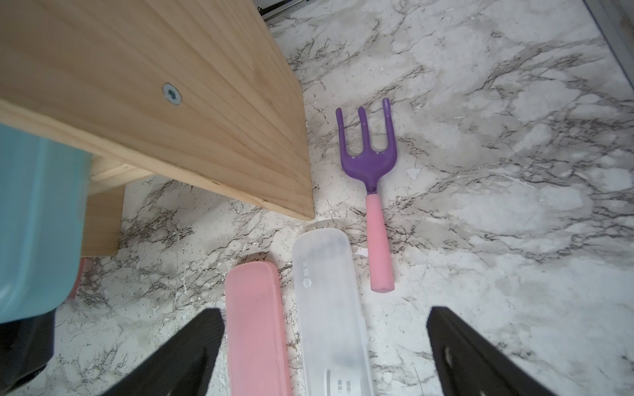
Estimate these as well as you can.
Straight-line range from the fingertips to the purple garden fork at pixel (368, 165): 21.2 centimeters.
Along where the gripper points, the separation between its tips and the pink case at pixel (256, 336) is 11.2 centimeters.
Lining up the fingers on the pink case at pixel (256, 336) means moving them 8.3 centimeters to the left and 18.0 centimeters down.
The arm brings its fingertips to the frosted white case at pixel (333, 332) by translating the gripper 1.1 centimeters to the right, 15.4 centimeters down and 10.0 centimeters forward.
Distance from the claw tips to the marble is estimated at 24.7 centimeters.
